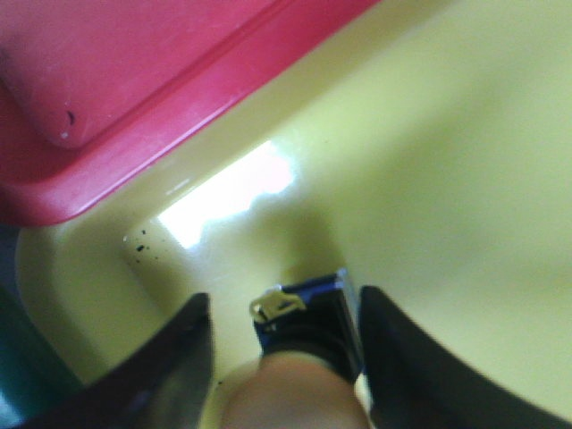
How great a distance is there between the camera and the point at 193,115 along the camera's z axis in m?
0.136

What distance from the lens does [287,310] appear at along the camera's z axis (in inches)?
5.45

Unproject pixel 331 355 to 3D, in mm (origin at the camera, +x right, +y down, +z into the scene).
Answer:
(12, 38, 112)

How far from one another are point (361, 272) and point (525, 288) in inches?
2.40

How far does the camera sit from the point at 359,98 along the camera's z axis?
0.160 m

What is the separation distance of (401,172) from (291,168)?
0.041 metres

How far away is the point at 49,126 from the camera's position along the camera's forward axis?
0.552 ft

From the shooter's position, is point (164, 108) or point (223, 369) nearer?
point (164, 108)

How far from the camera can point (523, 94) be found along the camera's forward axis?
155 millimetres

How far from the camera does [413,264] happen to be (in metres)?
0.169

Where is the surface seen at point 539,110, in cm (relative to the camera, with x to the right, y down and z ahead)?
(9.0, -3.3, 15.6)

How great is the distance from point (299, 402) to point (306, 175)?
0.091 meters

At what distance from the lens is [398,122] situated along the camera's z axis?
0.526 feet

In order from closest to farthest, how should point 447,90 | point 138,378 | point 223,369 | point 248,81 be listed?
1. point 138,378
2. point 248,81
3. point 447,90
4. point 223,369

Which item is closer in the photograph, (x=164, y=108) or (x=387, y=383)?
(x=387, y=383)

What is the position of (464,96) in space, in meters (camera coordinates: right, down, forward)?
(0.064, -0.038, 0.157)

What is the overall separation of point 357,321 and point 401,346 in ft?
0.062

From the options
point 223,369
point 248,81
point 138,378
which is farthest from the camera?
point 223,369

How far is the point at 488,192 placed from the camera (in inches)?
6.38

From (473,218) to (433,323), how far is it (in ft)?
0.143

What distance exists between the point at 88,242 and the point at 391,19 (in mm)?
126

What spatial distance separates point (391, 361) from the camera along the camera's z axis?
81 millimetres
